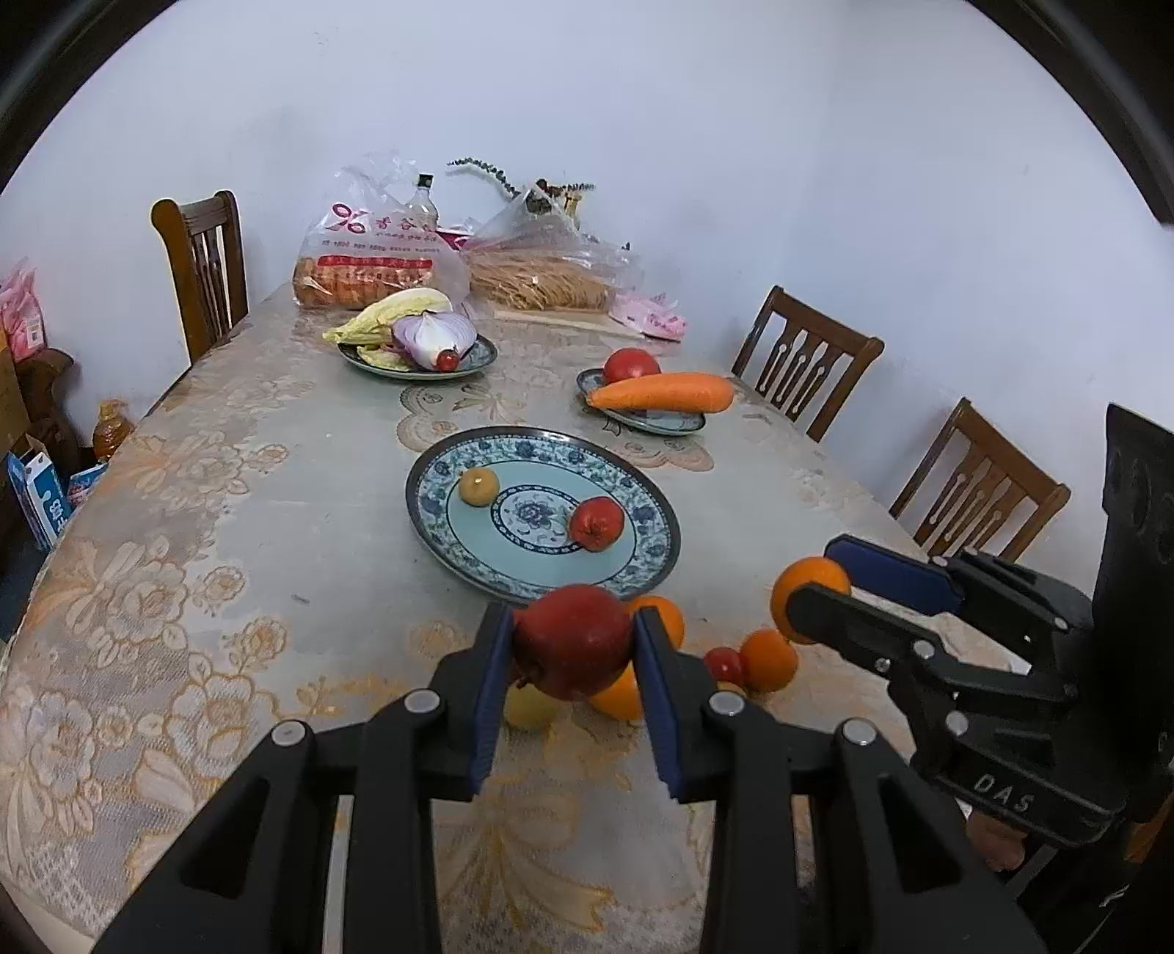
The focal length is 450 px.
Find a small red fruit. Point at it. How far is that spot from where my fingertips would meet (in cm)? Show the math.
Where the fingertips would meet: at (566, 618), depth ≈ 13.1 cm
Small red fruit: at (596, 523), depth ≈ 25.9 cm
Forward = object depth − fingertip depth = 25.9 − 13.1 = 12.8 cm
Right of the fingertips ≈ 1.7 cm
Down from the fingertips ≈ -2.2 cm
Total distance = √(forward² + right² + down²) = √(12.8² + 1.7² + (-2.2)²) = 13.1 cm
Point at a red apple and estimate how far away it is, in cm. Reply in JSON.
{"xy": [574, 641], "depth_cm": 10.4}
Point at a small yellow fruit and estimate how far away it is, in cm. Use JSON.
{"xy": [479, 486], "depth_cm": 26.7}
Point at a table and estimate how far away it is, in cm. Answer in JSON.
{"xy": [221, 514], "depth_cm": 21.7}
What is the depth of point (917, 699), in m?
0.082
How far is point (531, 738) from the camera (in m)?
0.174
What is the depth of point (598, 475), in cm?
33.7
